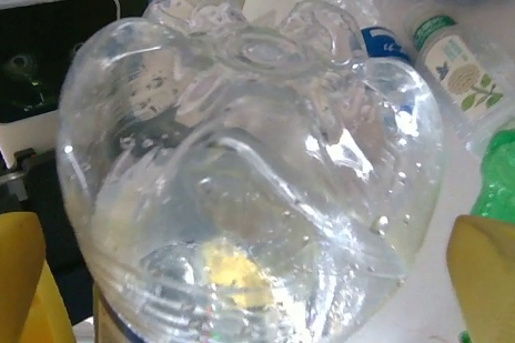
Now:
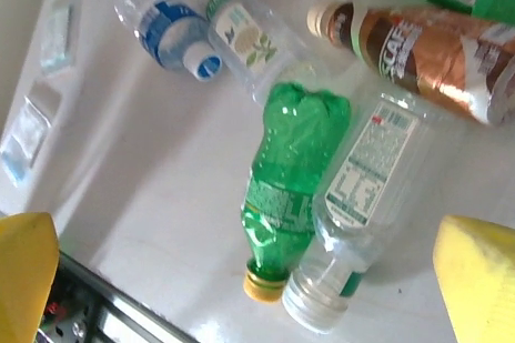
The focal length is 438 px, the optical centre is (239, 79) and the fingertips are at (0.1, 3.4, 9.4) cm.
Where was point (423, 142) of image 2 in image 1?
out of view
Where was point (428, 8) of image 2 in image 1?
out of view
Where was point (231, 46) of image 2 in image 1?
[443, 82]
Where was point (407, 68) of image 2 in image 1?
out of view
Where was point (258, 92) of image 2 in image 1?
[474, 141]
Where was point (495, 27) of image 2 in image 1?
out of view
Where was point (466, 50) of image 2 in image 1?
out of view
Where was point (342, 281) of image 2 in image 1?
out of view
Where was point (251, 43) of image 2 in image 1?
[469, 85]
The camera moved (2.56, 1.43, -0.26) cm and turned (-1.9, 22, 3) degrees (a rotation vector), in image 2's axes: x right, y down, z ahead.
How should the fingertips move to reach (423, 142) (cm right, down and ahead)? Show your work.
In image 1: out of view, so can't triangulate
Estimated depth ~ 25.2 cm
Right of the camera = (x - centre x) * depth / focal length = (423 - 239) * 25.2 / 438 = 10.6 cm
Down from the camera = (y - centre y) * depth / focal length = (142 - 79) * 25.2 / 438 = 3.6 cm
Offset = (right, down, depth) - fingertips = (10.6, 3.6, 25.2) - (0.1, 3.4, 9.4) = (10.5, 0.2, 15.8) cm
Would closing now pinch that exact spot? no
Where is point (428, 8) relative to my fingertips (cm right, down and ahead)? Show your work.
In image 1: out of view, so can't triangulate
Estimated depth ~ 27.9 cm
Right of the camera ~ 12.2 cm
Down from the camera ~ -4.6 cm
Offset = (right, down, depth) - fingertips = (12.2, -4.6, 27.9) - (0.1, 3.4, 9.4) = (12.1, -8.0, 18.5) cm
Would closing now pinch that exact spot? no
